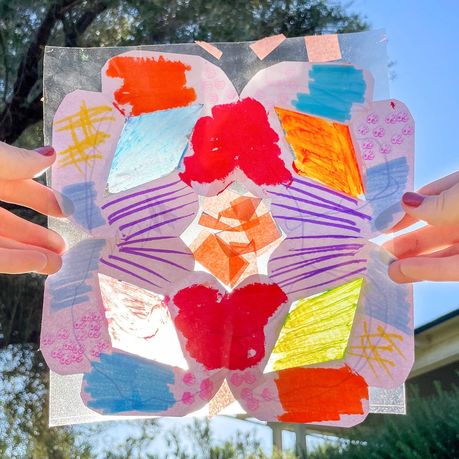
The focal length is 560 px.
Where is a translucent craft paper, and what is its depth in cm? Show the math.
Location: (231, 241)
Opposite edges: (190, 56), (270, 420)
Span in pixels = √((270 − 190)² + (420 − 56)²) = 373 px
Actual span ≈ 22.5 cm
Depth = focal length × actual span / span in pixels = 560 × 22.5 / 373 = 33.8 cm
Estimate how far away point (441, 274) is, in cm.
31.4
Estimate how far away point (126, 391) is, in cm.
33.4
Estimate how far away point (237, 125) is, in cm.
34.3
